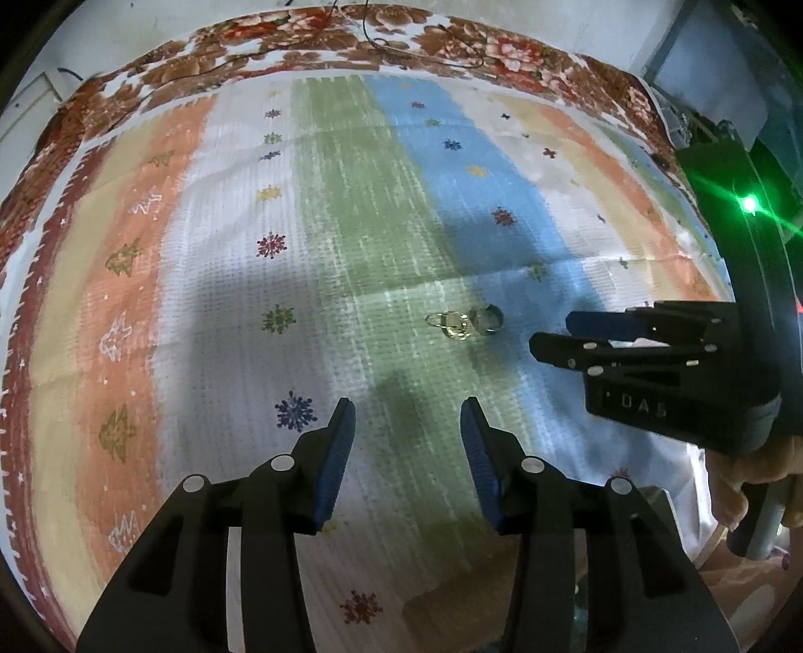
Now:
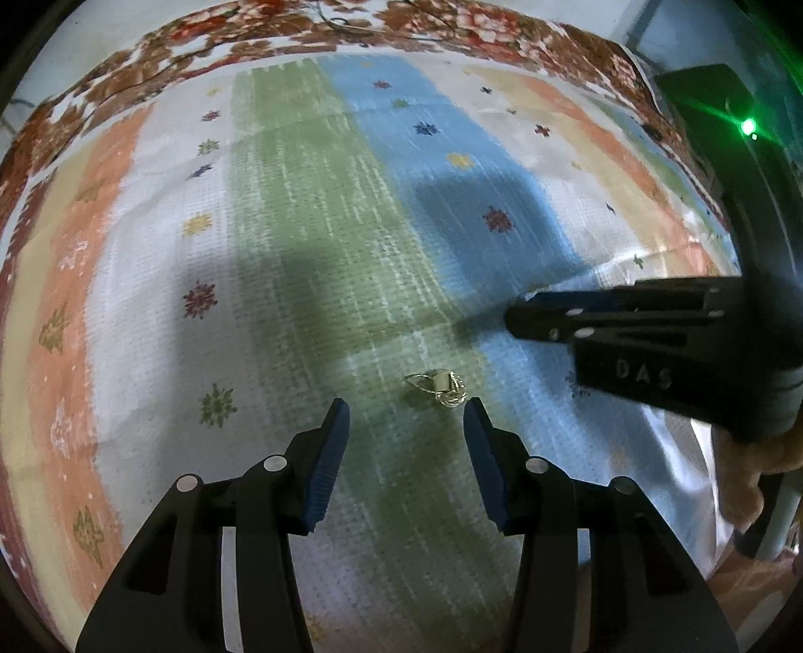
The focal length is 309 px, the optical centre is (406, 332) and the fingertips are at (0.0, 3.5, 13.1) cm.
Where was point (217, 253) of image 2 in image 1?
[286, 215]
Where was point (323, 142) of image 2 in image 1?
[372, 146]
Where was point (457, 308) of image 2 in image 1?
[468, 271]
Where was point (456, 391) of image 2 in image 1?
[463, 327]
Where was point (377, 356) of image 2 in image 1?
[407, 295]
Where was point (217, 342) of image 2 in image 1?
[285, 275]
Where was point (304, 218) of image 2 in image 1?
[357, 200]
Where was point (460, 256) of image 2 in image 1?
[472, 239]
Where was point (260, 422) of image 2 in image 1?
[314, 331]
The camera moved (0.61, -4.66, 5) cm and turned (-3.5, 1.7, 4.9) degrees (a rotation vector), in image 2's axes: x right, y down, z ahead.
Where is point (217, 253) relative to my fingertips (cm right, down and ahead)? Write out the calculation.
Match in image 1: (286, 215)
Lens distortion: significant, but it mostly cancels in the depth
With the camera's turn undone = (286, 215) rotated by (3.5, -1.7, -4.9) degrees = (261, 203)
Shift in y = 203 - 253 = -50 px
Pixels from centre = 203 - 332 = -129 px
Depth = (focal length * move down - pixels from centre * move ahead) / shift = (309 * (-4.66) - (-129) * 5) / (-50) = (-1439.94 - (-645)) / (-50) = -794.94 / (-50) = 15.9 cm
Right of the camera: about -11.6 cm
Down from the camera: about -4.8 cm
Offset = (right, down, depth) - fingertips = (-11.6, -4.8, 15.9) - (0.0, 3.5, 13.1) = (-11.6, -8.3, 2.8) cm
Between the fingers? no
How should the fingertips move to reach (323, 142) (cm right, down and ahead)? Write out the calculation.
Match in image 1: (372, 146)
Lens distortion: too large to triangulate
Estimated depth: about 20.2 cm
Right of the camera: about -6.5 cm
Down from the camera: about -14.8 cm
Offset = (right, down, depth) - fingertips = (-6.5, -14.8, 20.2) - (0.0, 3.5, 13.1) = (-6.5, -18.3, 7.1) cm
Between the fingers? no
